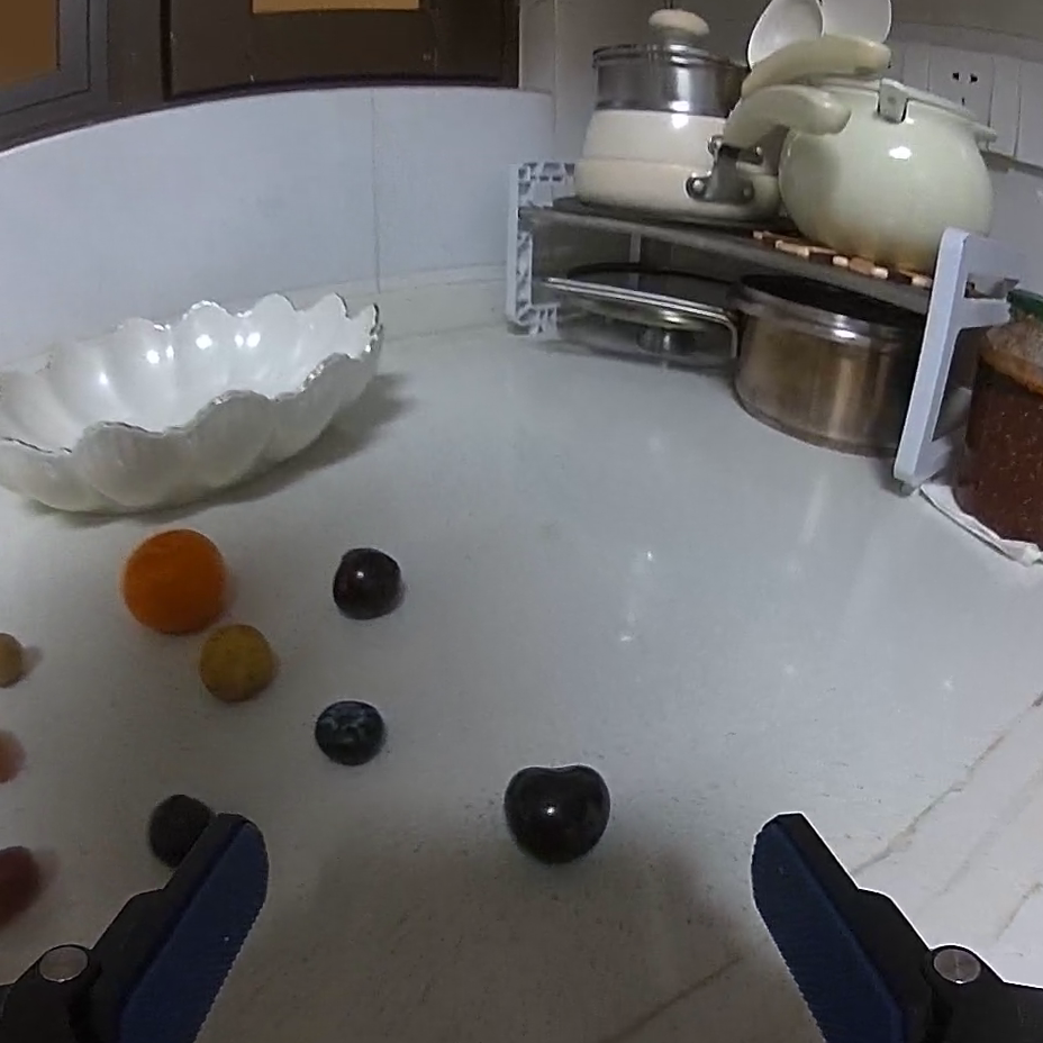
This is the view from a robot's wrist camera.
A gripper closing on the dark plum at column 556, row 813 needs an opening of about 1 in.
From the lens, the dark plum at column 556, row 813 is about 7 in away.
